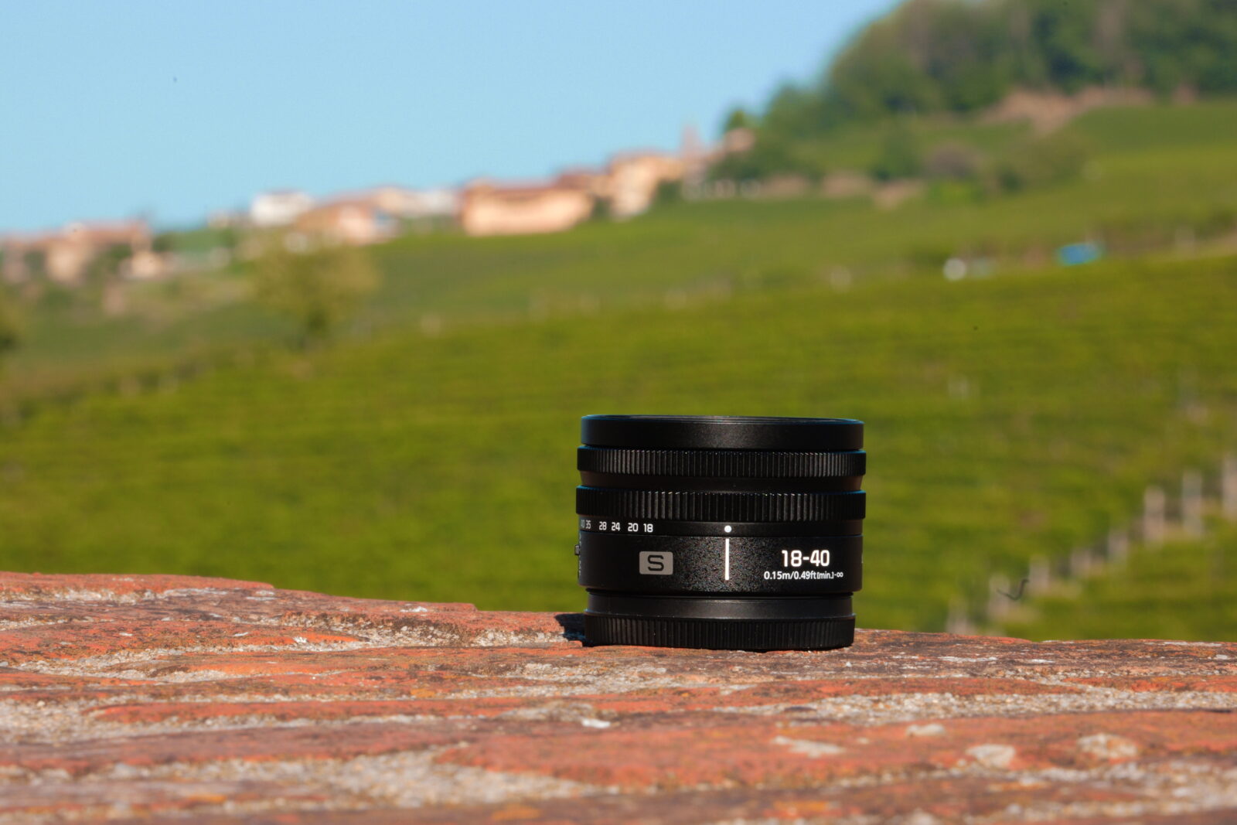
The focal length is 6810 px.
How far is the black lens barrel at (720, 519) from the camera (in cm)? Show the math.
Endpoints: (578, 532), (862, 532)
True span ≈ 6.7 cm
Span in pixels = 862 - 578 = 284 px
Depth = focal length × true span / span in pixels = 6810 × 6.7 / 284 = 160.7 cm
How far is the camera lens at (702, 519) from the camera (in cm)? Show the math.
Endpoints: (575, 510), (865, 510)
True span ≈ 6.8 cm
Span in pixels = 865 - 575 = 290 px
Depth = focal length × true span / span in pixels = 6810 × 6.8 / 290 = 159.7 cm
